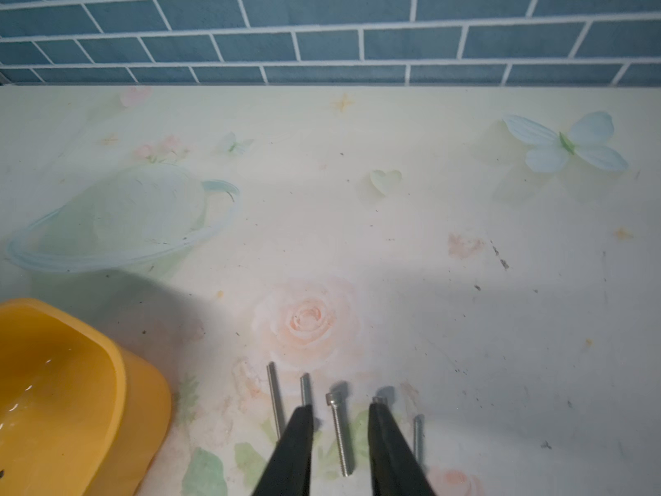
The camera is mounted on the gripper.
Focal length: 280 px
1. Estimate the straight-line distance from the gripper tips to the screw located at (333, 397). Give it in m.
approximately 0.116 metres
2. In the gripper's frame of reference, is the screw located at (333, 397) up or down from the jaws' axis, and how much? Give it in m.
down: 0.088 metres
